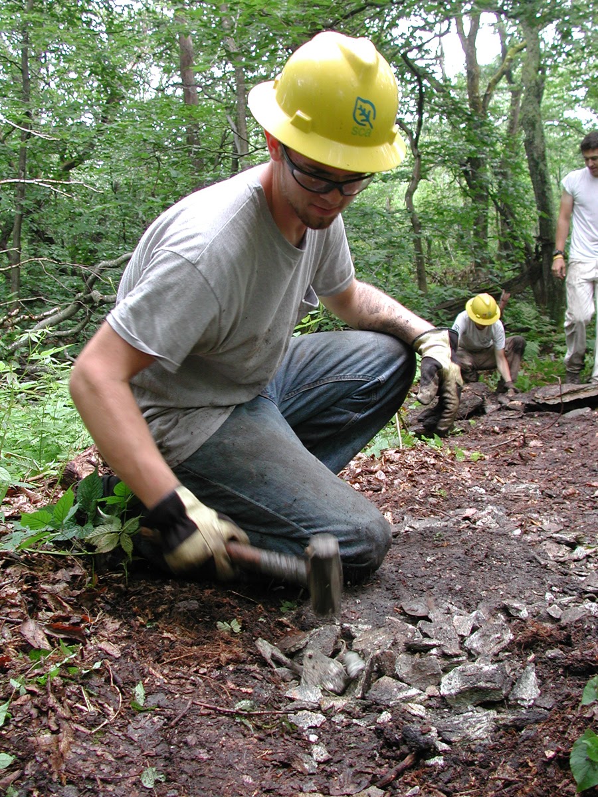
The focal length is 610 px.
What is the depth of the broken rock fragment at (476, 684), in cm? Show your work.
Edges: (439, 686), (511, 681)
True size ≈ 19.7 cm
Size in pixels = √((511 − 439)² + (686 − 681)²) = 72 px
Distance = focal length × true size ÷ size in pixels = 610 × 19.7 ÷ 72 = 166.9 cm
